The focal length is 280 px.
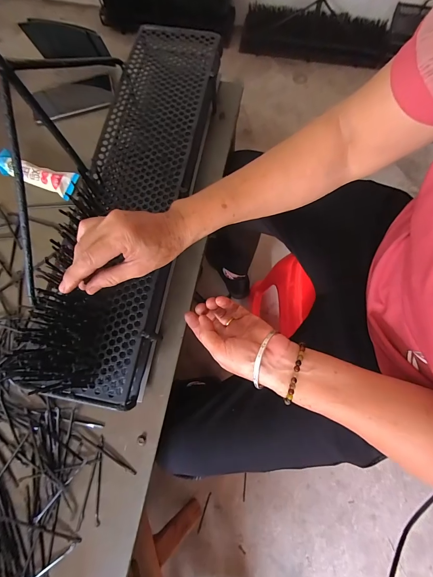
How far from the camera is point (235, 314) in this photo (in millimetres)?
349

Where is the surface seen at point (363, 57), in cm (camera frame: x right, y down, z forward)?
(67.9, -106.4, 129.0)

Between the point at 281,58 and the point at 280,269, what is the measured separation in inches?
50.03

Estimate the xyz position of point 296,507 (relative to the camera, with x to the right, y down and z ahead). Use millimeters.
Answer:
(240, 655, 826)

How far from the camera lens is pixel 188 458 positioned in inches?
16.08

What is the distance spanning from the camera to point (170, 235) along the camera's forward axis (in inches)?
11.52

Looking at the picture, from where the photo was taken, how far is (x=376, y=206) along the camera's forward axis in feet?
1.559

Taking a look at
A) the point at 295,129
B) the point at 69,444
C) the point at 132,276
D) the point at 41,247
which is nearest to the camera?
the point at 132,276

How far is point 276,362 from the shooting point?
11.29 inches

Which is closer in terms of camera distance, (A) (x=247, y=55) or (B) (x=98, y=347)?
(B) (x=98, y=347)

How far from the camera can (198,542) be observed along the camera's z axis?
0.795m

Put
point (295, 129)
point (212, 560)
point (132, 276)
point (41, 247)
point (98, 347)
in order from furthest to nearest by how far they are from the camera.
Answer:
point (295, 129), point (212, 560), point (41, 247), point (98, 347), point (132, 276)

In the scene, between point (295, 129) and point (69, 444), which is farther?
point (295, 129)

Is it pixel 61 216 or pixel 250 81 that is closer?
pixel 61 216

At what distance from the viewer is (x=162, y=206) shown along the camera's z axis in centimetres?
39.6

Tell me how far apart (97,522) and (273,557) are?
0.718 metres

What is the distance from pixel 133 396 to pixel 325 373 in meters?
0.241

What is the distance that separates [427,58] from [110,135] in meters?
0.395

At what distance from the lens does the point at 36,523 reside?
36.6cm

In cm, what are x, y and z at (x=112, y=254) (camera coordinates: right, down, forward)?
(-9.9, -3.2, 26.4)

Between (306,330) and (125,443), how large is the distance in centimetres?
32.1

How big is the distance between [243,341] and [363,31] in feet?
5.438

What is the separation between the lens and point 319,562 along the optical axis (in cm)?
79.3
